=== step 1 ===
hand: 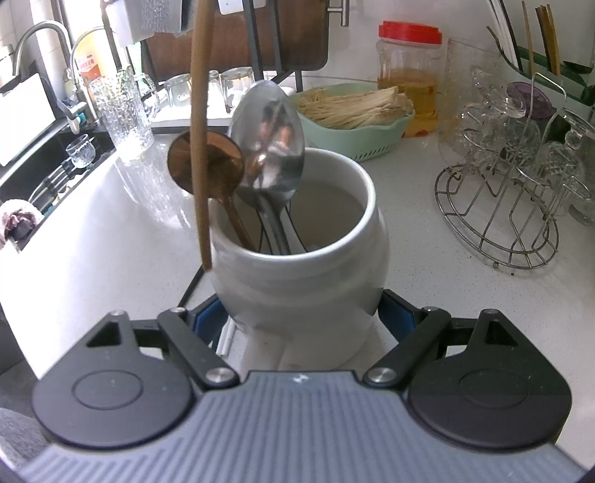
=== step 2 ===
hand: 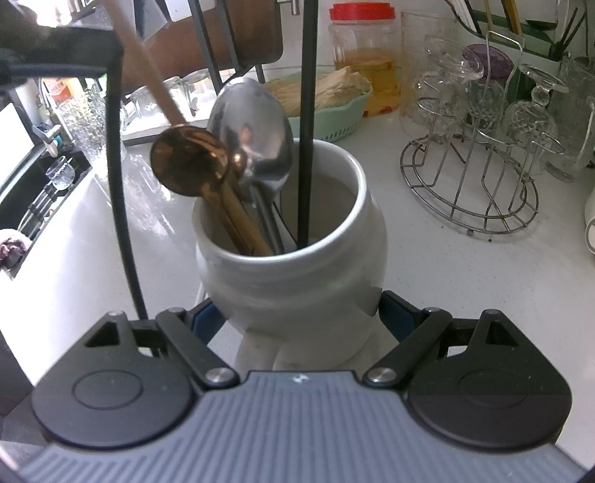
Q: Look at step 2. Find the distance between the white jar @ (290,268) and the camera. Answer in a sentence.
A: The distance from the camera to the white jar @ (290,268) is 7.7 cm.
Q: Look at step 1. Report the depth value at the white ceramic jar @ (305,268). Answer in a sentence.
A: The estimated depth of the white ceramic jar @ (305,268) from the camera is 8.2 cm.
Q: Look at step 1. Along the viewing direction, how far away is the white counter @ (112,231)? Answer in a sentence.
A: Measured from the camera, the white counter @ (112,231) is 28.9 cm away.
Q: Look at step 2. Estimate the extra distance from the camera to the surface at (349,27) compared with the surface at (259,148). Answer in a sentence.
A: Taking the surface at (259,148) as the reference, the surface at (349,27) is farther away by 21.2 cm.
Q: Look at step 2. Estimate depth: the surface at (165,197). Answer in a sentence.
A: Seen from the camera, the surface at (165,197) lies at a depth of 32.1 cm.
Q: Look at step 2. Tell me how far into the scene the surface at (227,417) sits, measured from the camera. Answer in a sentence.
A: The distance between the lens and the surface at (227,417) is 4.3 cm.
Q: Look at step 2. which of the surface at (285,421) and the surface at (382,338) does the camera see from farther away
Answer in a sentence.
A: Of the two, the surface at (285,421) and the surface at (382,338), the farther is the surface at (382,338).
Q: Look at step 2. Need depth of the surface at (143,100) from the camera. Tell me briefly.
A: The surface at (143,100) sits 43.6 cm from the camera.
